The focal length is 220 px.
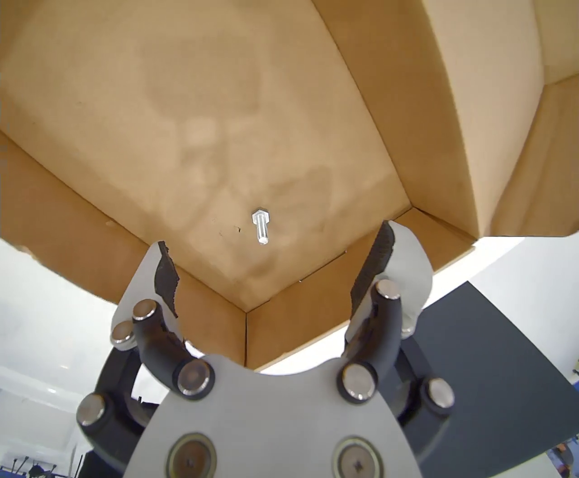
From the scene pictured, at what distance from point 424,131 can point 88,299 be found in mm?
319

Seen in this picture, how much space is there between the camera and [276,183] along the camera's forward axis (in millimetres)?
169

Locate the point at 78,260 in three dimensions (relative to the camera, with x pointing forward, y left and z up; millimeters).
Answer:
(132, 123, -17)

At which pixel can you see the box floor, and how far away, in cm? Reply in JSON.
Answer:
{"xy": [181, 113], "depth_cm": 13.9}

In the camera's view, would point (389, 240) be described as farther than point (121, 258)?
No

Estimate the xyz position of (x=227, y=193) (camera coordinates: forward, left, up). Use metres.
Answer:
(0.170, 0.039, 0.030)

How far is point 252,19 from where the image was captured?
0.117 metres

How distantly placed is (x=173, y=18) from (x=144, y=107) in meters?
0.053

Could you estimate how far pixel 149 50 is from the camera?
0.120 meters

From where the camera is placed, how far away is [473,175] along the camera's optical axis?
10.9 centimetres

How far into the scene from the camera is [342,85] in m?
0.138

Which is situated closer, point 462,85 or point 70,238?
point 462,85

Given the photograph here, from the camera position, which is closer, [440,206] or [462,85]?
[462,85]

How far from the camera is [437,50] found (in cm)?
7.9

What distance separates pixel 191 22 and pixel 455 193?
0.607 feet

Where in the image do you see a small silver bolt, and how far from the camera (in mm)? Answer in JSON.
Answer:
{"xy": [261, 225], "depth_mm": 172}

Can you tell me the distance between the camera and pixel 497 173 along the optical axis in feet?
0.422

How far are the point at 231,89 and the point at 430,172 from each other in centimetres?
13.9

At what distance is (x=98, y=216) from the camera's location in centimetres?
16.2
